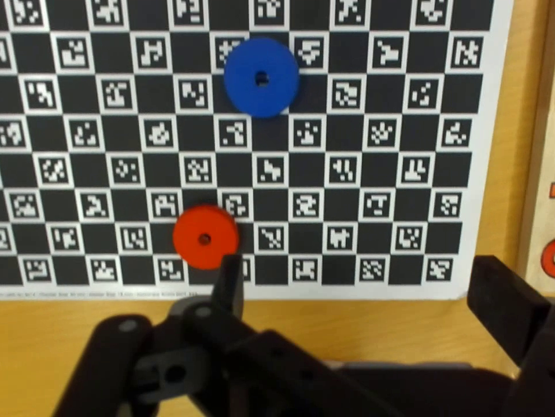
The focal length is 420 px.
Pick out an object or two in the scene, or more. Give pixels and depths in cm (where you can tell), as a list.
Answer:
- orange ring (204,238)
- board (230,168): 23.4 cm

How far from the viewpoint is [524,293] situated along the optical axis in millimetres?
126

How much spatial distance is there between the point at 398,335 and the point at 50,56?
0.255 metres

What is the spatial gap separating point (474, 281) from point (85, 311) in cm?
22.7

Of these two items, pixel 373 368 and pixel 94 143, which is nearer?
pixel 373 368

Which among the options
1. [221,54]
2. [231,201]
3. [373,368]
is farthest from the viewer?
[231,201]

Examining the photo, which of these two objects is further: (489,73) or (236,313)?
(489,73)

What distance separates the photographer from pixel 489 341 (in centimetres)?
27.2

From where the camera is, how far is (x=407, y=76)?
219 mm

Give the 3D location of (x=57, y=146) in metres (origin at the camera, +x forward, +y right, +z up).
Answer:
(0.230, -0.119, 0.034)

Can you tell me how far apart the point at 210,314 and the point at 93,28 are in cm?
17.2

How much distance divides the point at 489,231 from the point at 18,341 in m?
0.303

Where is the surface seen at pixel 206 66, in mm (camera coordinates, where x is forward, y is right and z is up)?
(218, -36, 72)

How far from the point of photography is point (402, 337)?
0.271 metres

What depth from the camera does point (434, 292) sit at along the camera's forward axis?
257 millimetres

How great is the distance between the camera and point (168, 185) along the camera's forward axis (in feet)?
0.777

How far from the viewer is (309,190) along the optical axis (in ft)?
0.779

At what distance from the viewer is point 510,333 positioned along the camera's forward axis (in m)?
0.132
